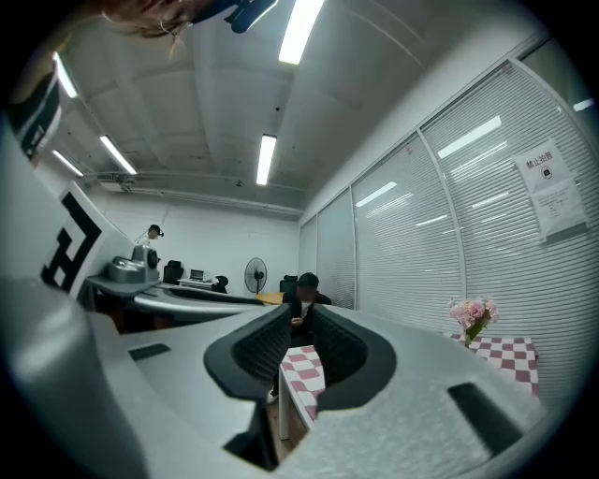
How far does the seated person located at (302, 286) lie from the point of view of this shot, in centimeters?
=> ~118.3 centimeters.
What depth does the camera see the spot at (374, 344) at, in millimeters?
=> ~52 millimeters.
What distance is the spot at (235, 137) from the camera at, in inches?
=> ~96.3 inches.
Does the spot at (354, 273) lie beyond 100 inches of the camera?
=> No.
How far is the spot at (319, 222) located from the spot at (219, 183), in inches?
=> ~118.4 inches.
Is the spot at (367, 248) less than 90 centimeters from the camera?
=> No.
